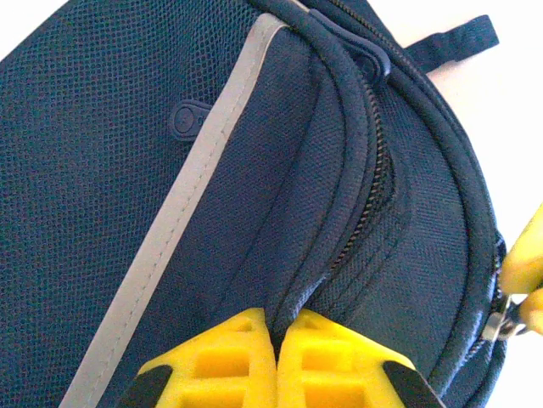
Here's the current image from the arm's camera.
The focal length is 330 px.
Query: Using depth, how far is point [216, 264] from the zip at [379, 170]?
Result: About 5.7 centimetres.
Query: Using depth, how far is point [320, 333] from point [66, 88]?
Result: About 11.7 centimetres.
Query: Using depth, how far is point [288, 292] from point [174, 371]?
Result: About 3.3 centimetres.
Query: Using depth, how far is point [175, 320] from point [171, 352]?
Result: About 4.5 centimetres.
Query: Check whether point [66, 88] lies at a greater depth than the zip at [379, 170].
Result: Yes.
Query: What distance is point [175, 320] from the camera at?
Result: About 11.1 centimetres.
